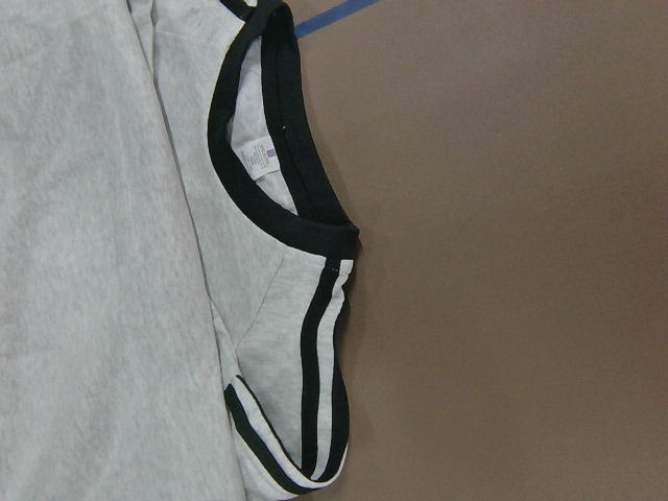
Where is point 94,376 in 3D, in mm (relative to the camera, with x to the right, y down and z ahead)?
(-172, 91, 345)

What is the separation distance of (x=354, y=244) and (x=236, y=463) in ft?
0.52

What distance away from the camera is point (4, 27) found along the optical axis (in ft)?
1.28

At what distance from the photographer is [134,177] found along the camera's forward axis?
0.35 meters

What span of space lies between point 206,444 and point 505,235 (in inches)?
8.91

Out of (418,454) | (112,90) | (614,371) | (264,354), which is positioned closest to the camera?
(614,371)

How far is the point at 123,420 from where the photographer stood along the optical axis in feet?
1.09

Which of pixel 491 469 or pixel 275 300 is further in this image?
pixel 275 300

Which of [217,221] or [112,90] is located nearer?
[217,221]

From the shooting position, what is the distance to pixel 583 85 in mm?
280

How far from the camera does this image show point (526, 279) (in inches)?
11.02

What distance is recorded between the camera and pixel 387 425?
0.29 meters

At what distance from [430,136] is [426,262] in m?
0.08

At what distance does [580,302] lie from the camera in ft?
0.89

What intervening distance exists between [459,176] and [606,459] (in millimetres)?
178

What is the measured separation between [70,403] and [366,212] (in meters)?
0.26

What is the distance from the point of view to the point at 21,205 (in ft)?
1.25

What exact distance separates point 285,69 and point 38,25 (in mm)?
220

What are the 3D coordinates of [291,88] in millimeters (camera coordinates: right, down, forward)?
(-30, -109, 328)

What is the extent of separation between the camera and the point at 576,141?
27.8cm

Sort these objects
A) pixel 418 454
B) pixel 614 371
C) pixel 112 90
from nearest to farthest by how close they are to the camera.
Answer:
pixel 614 371, pixel 418 454, pixel 112 90

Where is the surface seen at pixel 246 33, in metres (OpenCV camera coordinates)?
(-0.061, -0.148, 0.331)

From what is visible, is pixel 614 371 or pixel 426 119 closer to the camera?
pixel 614 371
